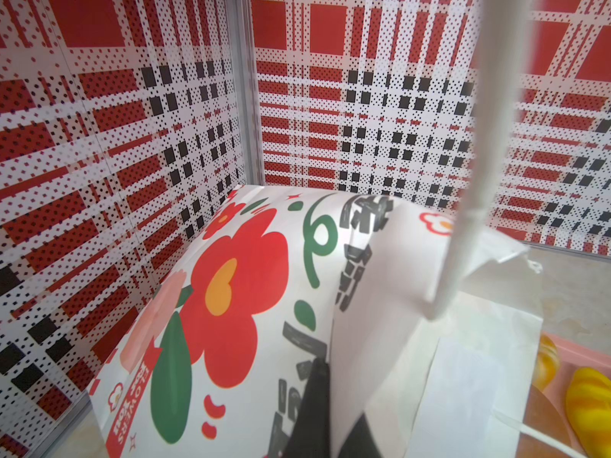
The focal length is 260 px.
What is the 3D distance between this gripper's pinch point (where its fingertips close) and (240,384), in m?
0.042

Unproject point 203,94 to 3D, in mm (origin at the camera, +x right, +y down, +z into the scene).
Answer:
(-176, -222, 467)

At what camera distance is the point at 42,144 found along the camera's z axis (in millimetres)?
272

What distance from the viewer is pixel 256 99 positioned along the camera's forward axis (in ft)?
1.899

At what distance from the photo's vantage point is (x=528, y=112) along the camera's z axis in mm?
446

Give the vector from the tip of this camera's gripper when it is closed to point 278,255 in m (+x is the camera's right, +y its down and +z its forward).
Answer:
(-0.021, -0.038, 0.037)

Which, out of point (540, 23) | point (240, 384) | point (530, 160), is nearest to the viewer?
point (240, 384)

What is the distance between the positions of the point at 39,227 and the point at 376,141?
0.542 metres

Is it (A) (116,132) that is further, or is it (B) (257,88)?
(B) (257,88)

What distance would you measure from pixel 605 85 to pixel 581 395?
1.564 ft

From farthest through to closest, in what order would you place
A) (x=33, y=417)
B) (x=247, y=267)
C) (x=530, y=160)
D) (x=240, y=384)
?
(x=530, y=160)
(x=33, y=417)
(x=247, y=267)
(x=240, y=384)

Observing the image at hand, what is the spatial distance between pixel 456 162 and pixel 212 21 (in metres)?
0.537

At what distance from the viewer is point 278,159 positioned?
2.137ft

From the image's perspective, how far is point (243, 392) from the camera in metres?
0.111

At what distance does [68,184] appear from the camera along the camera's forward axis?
300 mm

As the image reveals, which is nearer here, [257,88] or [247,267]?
[247,267]

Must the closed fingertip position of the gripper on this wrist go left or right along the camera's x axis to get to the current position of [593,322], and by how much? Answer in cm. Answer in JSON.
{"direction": "right", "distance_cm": 45.9}

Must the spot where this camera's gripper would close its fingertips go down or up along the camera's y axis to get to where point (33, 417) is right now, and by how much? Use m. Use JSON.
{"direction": "down", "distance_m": 0.143}

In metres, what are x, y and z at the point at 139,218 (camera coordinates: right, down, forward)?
(-0.235, -0.015, 0.392)

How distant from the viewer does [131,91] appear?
345 mm

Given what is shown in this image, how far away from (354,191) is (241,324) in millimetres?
564

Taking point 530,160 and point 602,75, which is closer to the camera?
point 602,75

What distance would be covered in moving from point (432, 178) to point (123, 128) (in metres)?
0.574

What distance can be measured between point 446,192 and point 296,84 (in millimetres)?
412

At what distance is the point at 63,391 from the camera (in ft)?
1.105

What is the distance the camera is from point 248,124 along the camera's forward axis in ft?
1.923

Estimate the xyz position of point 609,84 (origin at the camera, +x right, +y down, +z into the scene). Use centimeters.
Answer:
(52.5, -23.3, 38.8)
